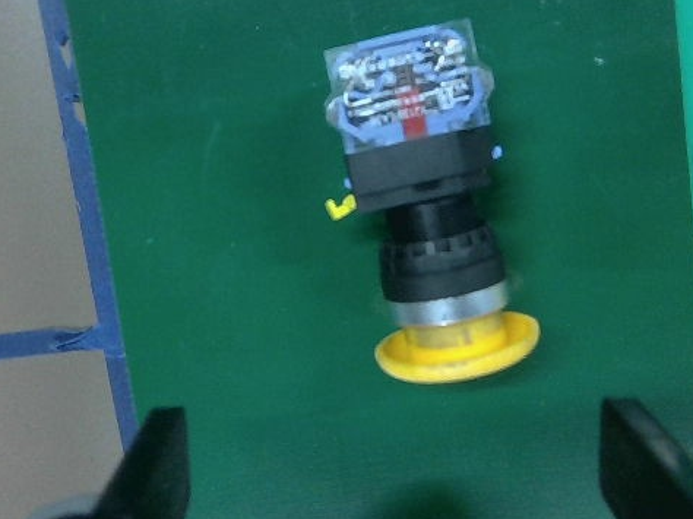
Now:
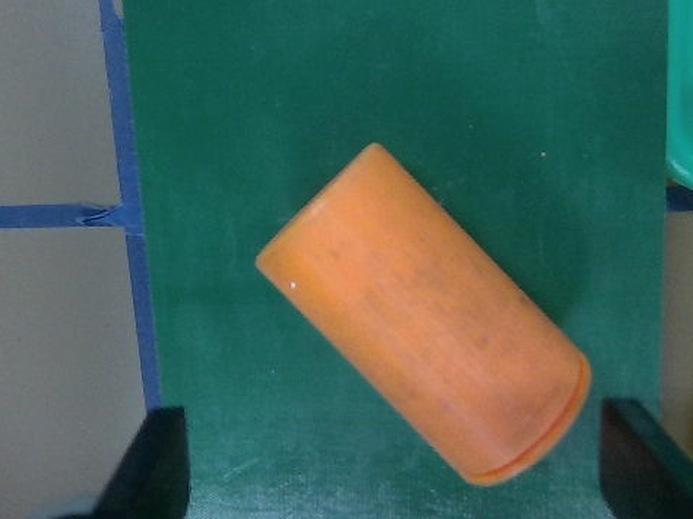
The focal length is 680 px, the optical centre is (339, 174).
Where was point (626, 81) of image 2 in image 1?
[649, 165]
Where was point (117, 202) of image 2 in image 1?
[94, 323]
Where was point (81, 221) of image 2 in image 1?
[55, 347]
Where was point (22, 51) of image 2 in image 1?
out of view
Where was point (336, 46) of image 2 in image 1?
[330, 153]
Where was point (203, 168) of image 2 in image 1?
[192, 300]
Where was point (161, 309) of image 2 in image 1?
hidden
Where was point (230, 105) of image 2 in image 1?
[216, 228]
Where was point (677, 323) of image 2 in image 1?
out of view
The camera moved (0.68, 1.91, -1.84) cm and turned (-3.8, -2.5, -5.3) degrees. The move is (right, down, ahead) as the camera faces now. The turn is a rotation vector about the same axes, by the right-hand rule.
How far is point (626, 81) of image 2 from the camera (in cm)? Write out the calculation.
In image 1: (649, 165)
Lens distortion: small
Corrected for the turn = (649, 165) rotated by (3.8, 2.5, 5.3) degrees = (688, 150)
Disparity in y = 150 - 81 = 69 px
Pixels from centre = 150 - 174 = -24 px
Depth = (focal length * move down - pixels from centre * move ahead) / disparity = (680 * 1.91 - (-24) * (-1.84)) / 69 = (1298.8 - 44.16) / 69 = 1254.64 / 69 = 18.2 cm
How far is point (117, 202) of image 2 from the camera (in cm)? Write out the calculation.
In image 1: (94, 323)
Lens distortion: small
Corrected for the turn = (94, 323) rotated by (3.8, 2.5, 5.3) degrees = (119, 253)
Disparity in y = 253 - 202 = 51 px
Pixels from centre = 253 - 174 = 79 px
Depth = (focal length * move down - pixels from centre * move ahead) / disparity = (680 * 1.91 - 79 * (-1.84)) / 51 = (1298.8 - (-145.36)) / 51 = 1444.16 / 51 = 28.3 cm
